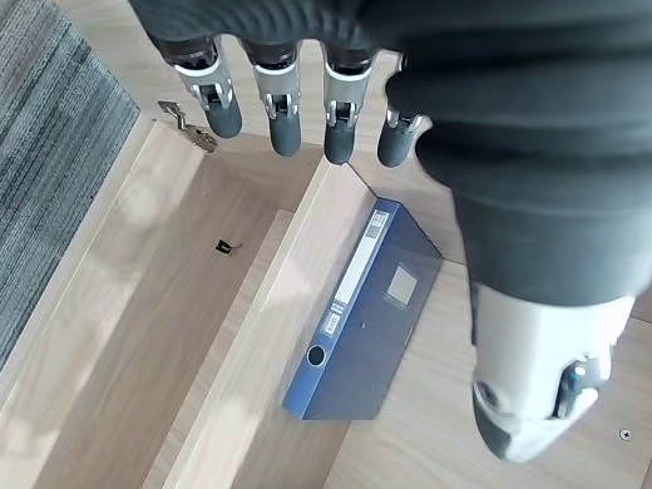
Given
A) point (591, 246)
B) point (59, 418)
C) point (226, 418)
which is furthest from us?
point (59, 418)

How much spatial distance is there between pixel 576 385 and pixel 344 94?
0.114 metres

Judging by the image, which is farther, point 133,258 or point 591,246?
point 133,258

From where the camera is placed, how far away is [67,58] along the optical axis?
561 mm

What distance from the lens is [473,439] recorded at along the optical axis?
1.875 feet

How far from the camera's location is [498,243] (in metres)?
0.061

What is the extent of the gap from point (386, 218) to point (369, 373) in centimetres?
23.1

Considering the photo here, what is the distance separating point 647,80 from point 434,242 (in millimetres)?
573

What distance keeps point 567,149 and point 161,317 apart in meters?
0.772

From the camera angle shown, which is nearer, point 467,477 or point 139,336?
point 467,477

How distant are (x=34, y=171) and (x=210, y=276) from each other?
0.341 metres

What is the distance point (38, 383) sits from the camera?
0.594m

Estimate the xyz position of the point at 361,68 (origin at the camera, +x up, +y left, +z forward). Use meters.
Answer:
(0.058, -0.012, 0.131)

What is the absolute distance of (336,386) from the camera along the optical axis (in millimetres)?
509

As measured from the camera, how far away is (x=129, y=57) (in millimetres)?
507

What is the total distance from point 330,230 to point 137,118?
428 mm

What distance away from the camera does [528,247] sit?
5.8cm

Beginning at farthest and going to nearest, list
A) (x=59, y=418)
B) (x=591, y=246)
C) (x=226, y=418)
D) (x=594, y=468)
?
1. (x=59, y=418)
2. (x=594, y=468)
3. (x=226, y=418)
4. (x=591, y=246)

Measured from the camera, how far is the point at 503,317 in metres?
0.069

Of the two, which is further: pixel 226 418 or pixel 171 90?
pixel 171 90

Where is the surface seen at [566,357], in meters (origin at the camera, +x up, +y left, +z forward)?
(-0.019, -0.041, 0.069)

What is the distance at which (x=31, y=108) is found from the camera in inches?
21.46

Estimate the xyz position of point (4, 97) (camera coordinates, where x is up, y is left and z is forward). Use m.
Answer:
(0.199, 0.435, 0.518)
